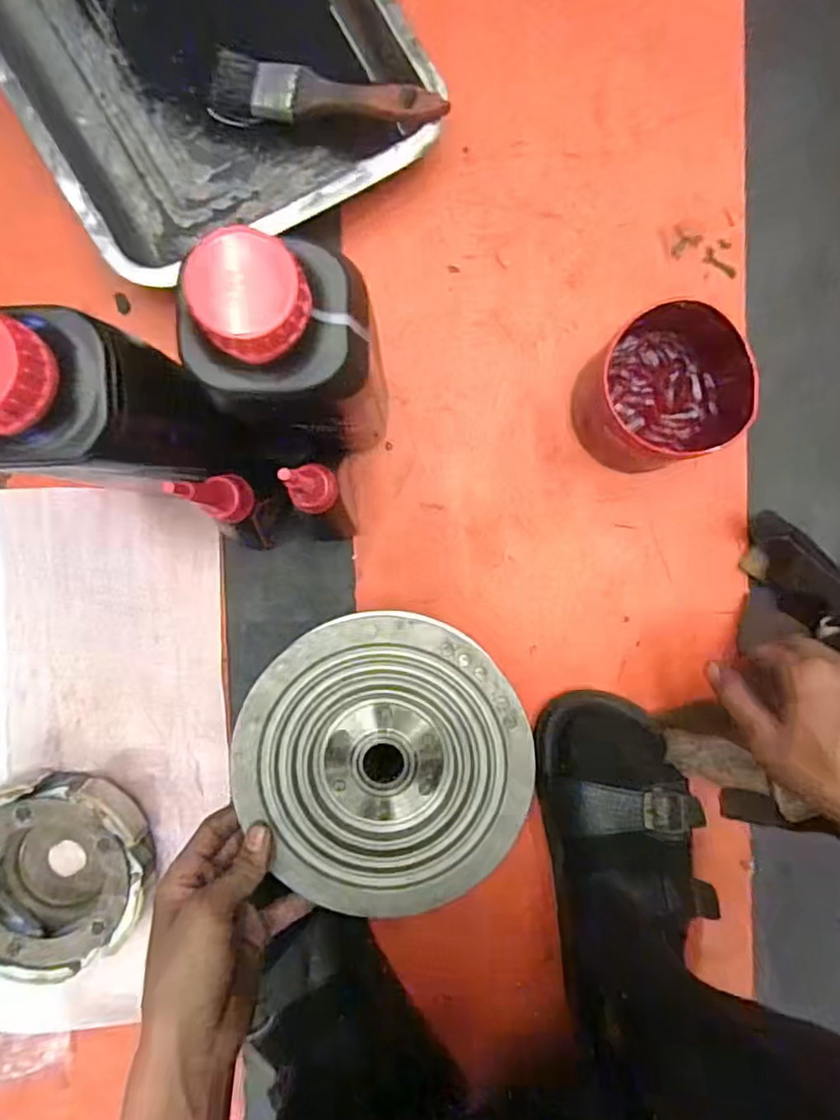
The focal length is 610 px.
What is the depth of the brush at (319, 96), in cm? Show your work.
Edge pixels: (212, 75), (443, 117)
True size across the view ≈ 16.5 cm
Size in pixels = √((443 - 212)² + (117 - 75)²) = 235 px
Distance = focal length × true size / size in pixels = 610 × 16.5 / 235 = 42.8 cm
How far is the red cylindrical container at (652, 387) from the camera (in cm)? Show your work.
Edge pixels: (571, 391), (758, 391)
True size across the view ≈ 13.0 cm
Size in pixels = 758 - 571 = 187 px
Distance = focal length × true size / size in pixels = 610 × 13.0 / 187 = 42.4 cm
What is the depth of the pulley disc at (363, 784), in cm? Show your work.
Edge pixels: (381, 610), (381, 920)
True size across the view ≈ 19.1 cm
Size in pixels = 920 - 610 = 310 px
Distance = focal length × true size / size in pixels = 610 × 19.1 / 310 = 37.6 cm
